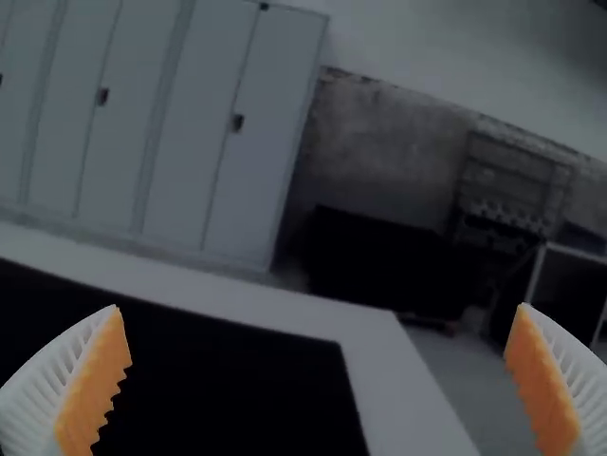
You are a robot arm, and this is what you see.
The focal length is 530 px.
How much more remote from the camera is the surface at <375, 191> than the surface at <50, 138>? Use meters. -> roughly 0.80 m
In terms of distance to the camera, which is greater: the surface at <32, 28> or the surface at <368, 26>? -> the surface at <368, 26>
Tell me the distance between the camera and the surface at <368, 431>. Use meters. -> roughly 0.72 m
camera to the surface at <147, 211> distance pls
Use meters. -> roughly 3.67 m
